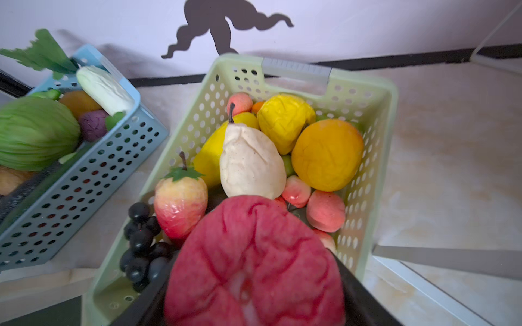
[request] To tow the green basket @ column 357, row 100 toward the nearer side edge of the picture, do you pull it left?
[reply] no
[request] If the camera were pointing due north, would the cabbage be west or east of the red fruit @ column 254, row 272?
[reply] west
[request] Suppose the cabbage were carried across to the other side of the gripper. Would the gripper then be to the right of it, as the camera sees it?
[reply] no
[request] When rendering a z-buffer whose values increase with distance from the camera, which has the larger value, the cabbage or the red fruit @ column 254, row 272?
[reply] the cabbage
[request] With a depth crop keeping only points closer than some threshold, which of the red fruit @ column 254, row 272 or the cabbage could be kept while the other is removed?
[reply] the red fruit
